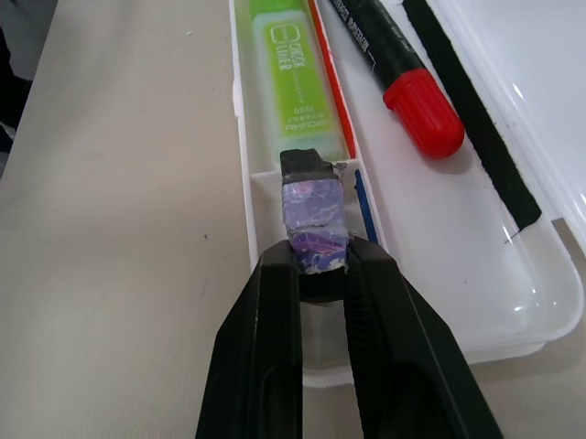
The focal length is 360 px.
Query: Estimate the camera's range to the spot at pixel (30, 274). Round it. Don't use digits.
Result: thirteen centimetres
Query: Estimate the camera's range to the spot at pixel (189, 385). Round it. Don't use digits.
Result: eleven centimetres
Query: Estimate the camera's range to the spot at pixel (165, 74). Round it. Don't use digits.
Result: seventeen centimetres
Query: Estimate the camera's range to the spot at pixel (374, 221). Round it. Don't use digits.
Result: twelve centimetres
